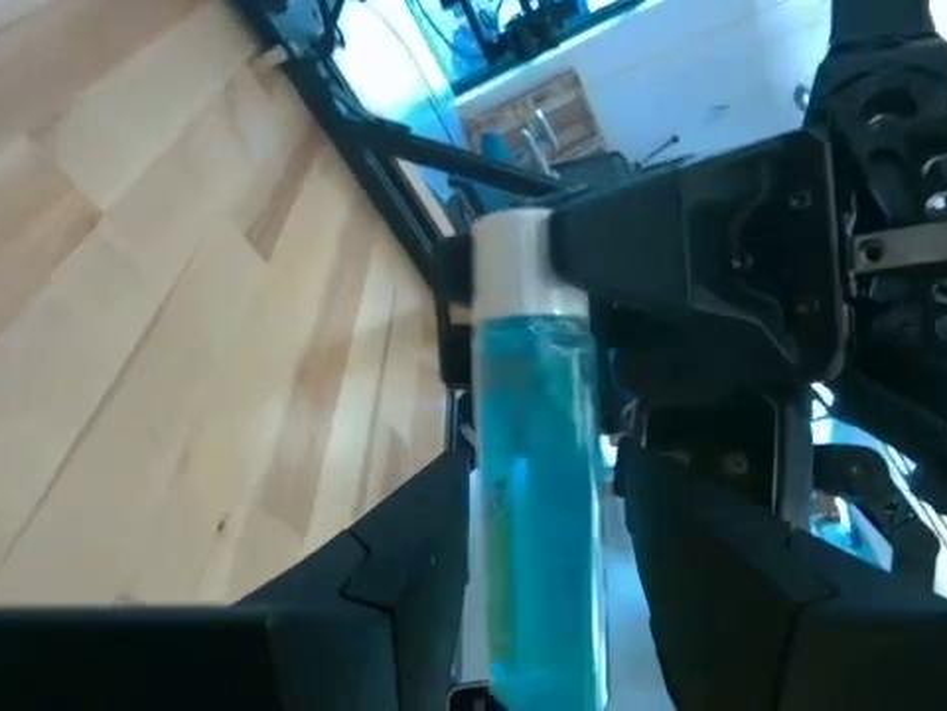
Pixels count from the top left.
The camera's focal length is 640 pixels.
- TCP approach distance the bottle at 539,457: 0.013 m
